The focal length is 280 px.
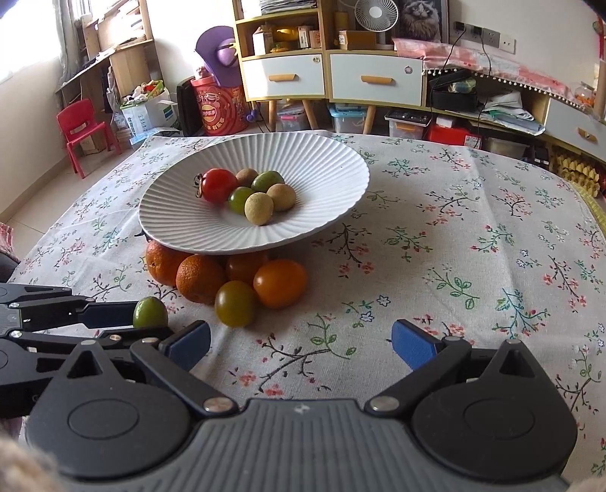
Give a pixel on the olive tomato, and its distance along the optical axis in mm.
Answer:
[235,303], 171 mm

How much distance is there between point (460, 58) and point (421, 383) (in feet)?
3.80

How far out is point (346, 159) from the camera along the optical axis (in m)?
0.26

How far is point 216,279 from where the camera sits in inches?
7.37

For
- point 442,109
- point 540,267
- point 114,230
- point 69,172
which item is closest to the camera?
point 540,267

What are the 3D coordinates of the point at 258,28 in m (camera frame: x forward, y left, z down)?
(0.942, 0.190, -1.019)

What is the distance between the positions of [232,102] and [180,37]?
657 mm

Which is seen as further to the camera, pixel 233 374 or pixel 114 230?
pixel 114 230

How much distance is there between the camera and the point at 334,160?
0.27 meters

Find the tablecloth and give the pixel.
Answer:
[474,246]

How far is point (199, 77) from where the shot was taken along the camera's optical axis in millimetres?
1174

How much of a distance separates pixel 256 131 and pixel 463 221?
1.29m

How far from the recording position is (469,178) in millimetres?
276

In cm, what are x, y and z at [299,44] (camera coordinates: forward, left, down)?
(99.8, 0.5, -95.0)

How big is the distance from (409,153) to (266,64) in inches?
38.85

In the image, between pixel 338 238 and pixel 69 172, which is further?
pixel 69 172

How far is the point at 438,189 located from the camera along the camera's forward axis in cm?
26.8

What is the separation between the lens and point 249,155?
0.31 meters

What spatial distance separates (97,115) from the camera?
1481 millimetres
